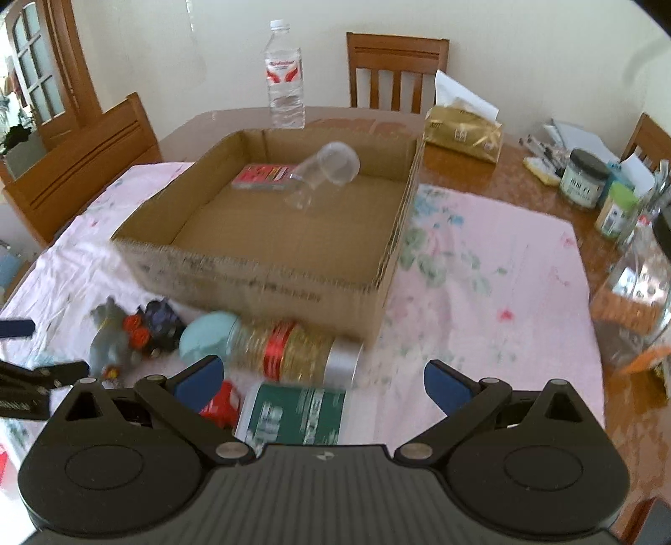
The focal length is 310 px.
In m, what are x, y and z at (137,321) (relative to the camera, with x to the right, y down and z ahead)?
(-0.167, 0.030, 0.243)

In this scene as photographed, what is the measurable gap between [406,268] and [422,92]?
1057 millimetres

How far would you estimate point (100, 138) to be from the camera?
0.502 m

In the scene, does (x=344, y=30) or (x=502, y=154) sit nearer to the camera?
(x=502, y=154)

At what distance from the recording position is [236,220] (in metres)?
0.341

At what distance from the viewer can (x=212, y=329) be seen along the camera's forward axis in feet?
0.786

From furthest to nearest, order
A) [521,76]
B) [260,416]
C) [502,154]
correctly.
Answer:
[521,76] → [502,154] → [260,416]

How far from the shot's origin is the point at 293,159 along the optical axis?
40.1 cm

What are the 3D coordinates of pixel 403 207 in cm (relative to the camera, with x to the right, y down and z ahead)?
(6.2, -6.2, 23.3)

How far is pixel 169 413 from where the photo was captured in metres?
0.067

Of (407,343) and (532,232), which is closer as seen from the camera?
(407,343)

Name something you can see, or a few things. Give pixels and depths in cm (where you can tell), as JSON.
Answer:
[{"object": "red packet", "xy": [222, 405], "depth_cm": 19.3}, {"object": "clear plastic cup", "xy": [331, 168]}, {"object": "open cardboard box", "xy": [252, 273], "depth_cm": 20.3}, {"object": "red band", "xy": [274, 351]}, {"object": "red pack", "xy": [262, 176], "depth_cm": 37.9}, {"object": "green-labelled container", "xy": [294, 415], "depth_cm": 17.4}]

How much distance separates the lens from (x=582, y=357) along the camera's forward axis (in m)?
0.209

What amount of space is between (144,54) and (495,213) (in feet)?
6.002

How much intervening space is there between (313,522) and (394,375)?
199 mm

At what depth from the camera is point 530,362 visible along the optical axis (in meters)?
0.218

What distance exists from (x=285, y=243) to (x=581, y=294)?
327mm

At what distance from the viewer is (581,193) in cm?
32.8
